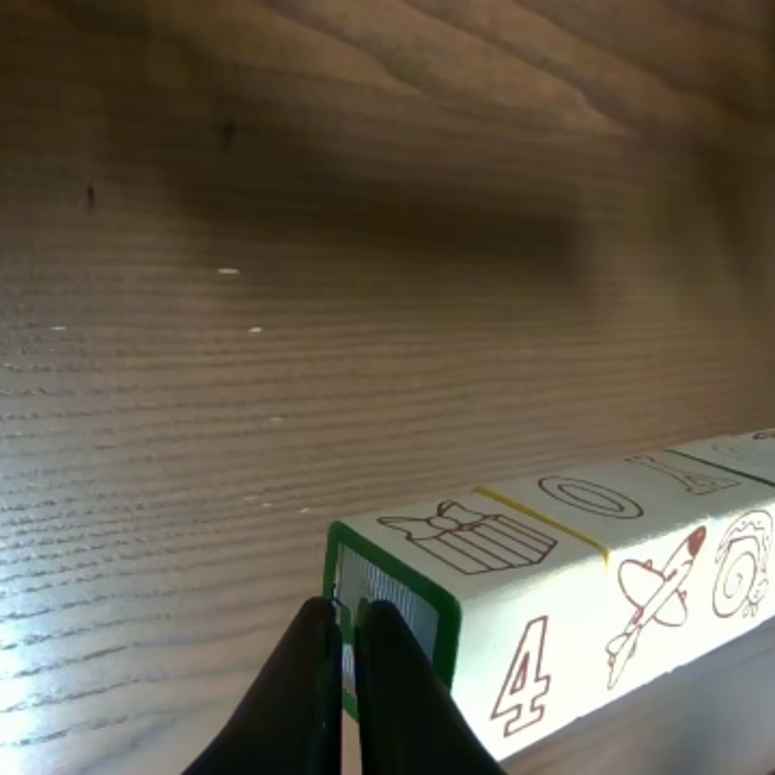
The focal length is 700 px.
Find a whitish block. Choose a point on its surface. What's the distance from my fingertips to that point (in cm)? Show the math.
Where the fingertips would meet: at (344, 636), depth ≈ 9.5 cm
Whitish block: at (569, 578), depth ≈ 10.1 cm
Forward = object depth - fingertip depth = 10.1 - 9.5 = 0.6 cm
Right of the fingertips ≈ 3.3 cm
Down from the fingertips ≈ -0.6 cm
Straight-line distance = √(forward² + right² + down²) = √(0.6² + 3.3² + (-0.6)²) = 3.4 cm
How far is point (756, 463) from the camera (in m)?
0.15
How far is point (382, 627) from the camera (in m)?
0.08
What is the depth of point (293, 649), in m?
0.08
